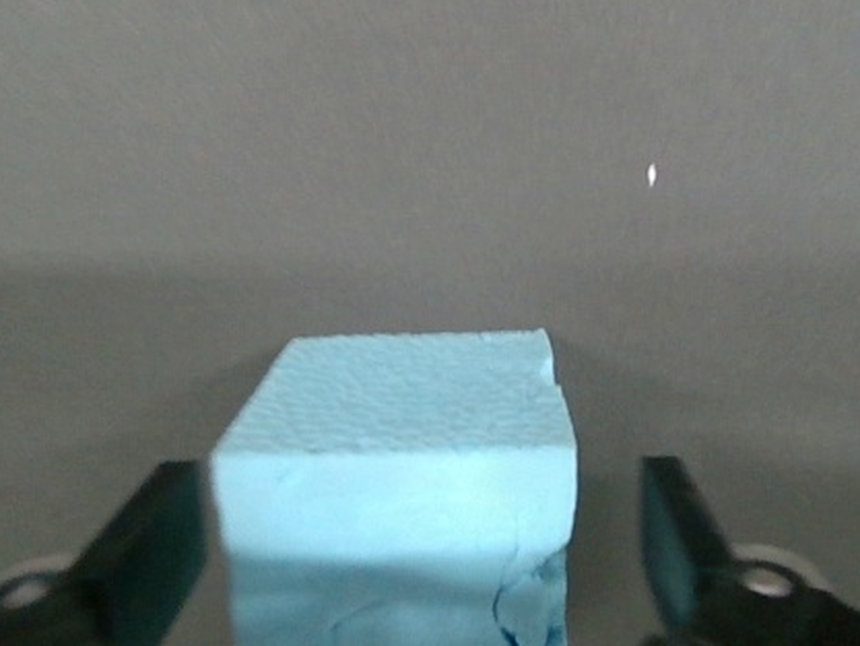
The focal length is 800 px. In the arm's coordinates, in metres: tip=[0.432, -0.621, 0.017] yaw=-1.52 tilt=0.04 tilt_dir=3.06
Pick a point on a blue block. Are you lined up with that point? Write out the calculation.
Blue block: pixel (397, 517)
Spot straight below the gripper: (424, 515)
Offset right in the picture ≈ -0.002 m
Offset up in the picture ≈ 0.017 m
Picture right, in the arm's axes = (cos(yaw), sin(yaw)) = (cos(-1.52), sin(-1.52)) = (0.051, -0.999)
Picture up, in the arm's axes = (-sin(yaw), cos(yaw)) = (0.999, 0.051)
Move = offset right × picture right + offset up × picture up = -0.002 × (0.051, -0.999) + 0.017 × (0.999, 0.051) = (0.017, 0.003) m
Target = tip + move = (0.432, -0.621) + (0.017, 0.003) = (0.449, -0.618) m
Length of the move = √(0.017² + 0.003²) = 0.017 m
Lined up (within 0.02 m)? 0.017 < 0.02, so yes
